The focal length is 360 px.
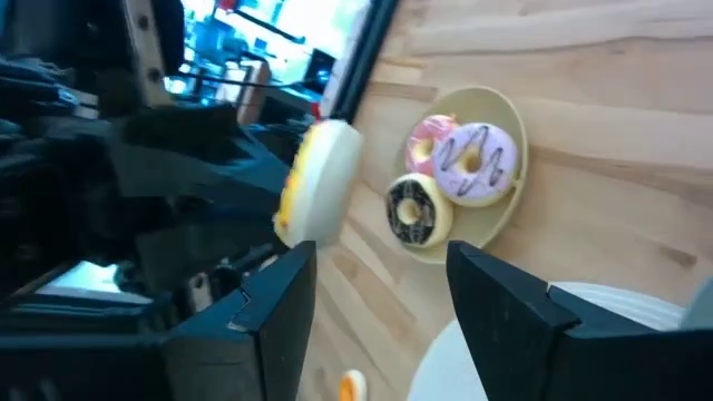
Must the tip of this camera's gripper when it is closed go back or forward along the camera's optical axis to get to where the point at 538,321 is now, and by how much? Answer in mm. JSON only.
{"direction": "back", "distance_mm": 45}

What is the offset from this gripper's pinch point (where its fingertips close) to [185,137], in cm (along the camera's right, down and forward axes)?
(-8.0, -4.4, 3.9)

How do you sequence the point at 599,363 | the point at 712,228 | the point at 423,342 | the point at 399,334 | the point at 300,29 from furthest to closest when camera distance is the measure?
the point at 300,29
the point at 399,334
the point at 423,342
the point at 712,228
the point at 599,363

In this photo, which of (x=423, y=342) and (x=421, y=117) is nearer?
(x=423, y=342)

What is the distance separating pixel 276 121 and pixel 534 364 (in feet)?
5.685

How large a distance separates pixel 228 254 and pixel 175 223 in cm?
2.6

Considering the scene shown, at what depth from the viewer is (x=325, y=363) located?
550 mm

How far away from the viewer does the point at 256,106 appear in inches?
63.21

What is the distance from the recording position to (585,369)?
54 mm

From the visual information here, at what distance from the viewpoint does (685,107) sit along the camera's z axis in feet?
0.815

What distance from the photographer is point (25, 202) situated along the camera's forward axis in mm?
134

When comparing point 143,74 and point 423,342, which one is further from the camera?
point 423,342

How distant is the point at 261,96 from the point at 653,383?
5.576 ft

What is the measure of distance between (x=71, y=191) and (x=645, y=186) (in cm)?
34.2

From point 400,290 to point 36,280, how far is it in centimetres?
36.8

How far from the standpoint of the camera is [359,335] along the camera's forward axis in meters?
0.497

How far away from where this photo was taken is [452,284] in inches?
4.00

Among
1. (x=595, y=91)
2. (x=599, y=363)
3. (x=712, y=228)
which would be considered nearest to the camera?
(x=599, y=363)

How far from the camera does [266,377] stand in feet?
0.203

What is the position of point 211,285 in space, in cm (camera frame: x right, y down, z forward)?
(-7.7, 4.6, 19.3)

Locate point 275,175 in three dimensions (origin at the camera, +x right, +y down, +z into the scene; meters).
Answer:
(-0.031, -0.009, 0.141)

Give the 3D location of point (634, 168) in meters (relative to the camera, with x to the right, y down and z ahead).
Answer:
(0.207, -0.022, 0.266)

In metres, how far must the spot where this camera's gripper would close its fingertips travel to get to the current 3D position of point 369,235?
0.428

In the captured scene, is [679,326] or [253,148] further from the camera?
[679,326]

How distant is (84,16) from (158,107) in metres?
0.038

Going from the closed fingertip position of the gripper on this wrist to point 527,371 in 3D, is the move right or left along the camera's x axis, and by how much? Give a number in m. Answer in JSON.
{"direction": "right", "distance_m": 0.022}

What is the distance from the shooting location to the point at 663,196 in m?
0.247
